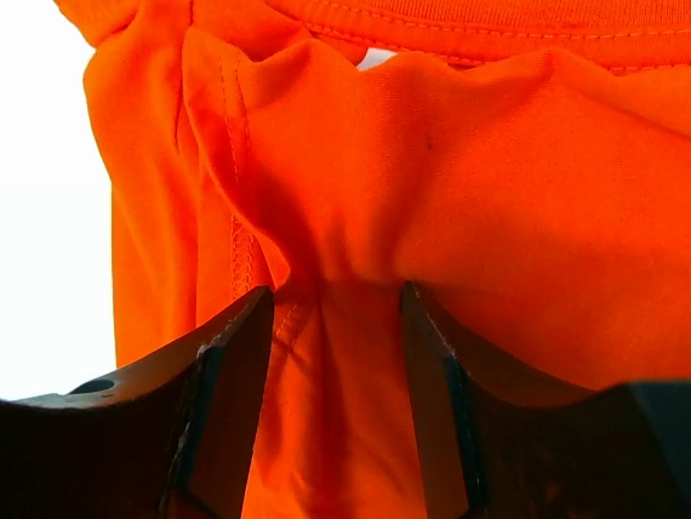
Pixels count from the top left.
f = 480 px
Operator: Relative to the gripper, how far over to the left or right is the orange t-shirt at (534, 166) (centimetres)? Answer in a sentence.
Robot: The off-center distance of the orange t-shirt at (534, 166) from the gripper centerline is 5.1 cm to the right.
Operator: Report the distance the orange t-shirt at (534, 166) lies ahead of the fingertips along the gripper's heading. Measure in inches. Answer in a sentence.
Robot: Along the gripper's pointing direction, the orange t-shirt at (534, 166) lies ahead of the fingertips by 0.4 in.
